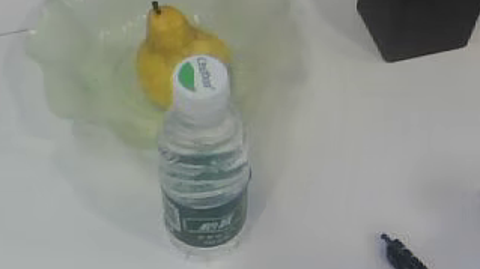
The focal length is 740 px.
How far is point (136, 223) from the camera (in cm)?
55.4
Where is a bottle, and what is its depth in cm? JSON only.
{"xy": [205, 164], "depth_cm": 43.4}
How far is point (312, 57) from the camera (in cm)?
63.7
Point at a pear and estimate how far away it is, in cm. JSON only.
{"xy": [175, 39], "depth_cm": 55.5}
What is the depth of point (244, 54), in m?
0.63
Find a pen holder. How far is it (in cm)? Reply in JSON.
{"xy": [422, 11], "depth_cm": 58.0}
